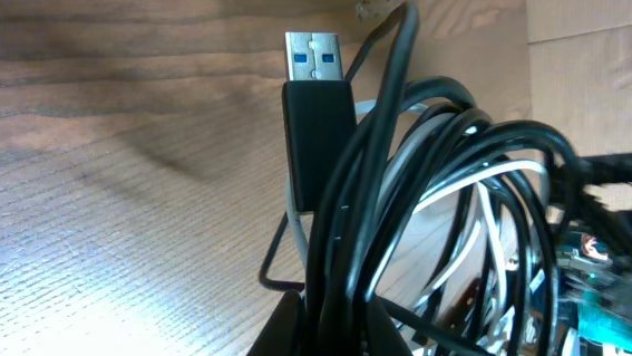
Which one is deeper in the image, the surface at (36, 290) or the surface at (143, 320)?
The surface at (143, 320).
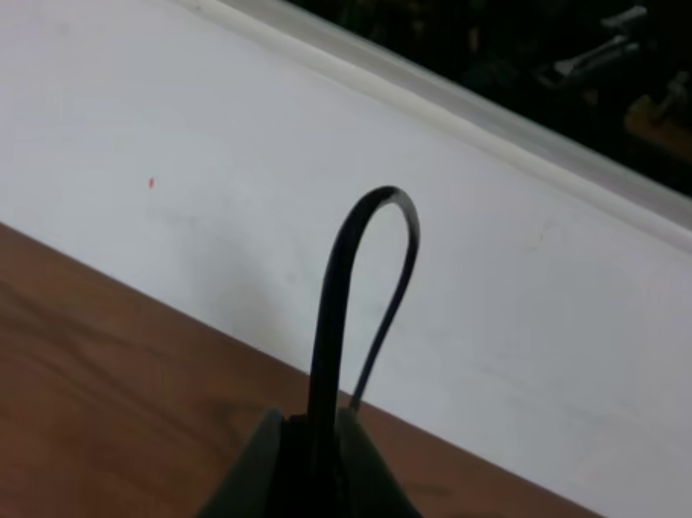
Which one is deeper in the image, the surface at (314, 113) or the white wall at (95, 169)?
The white wall at (95, 169).
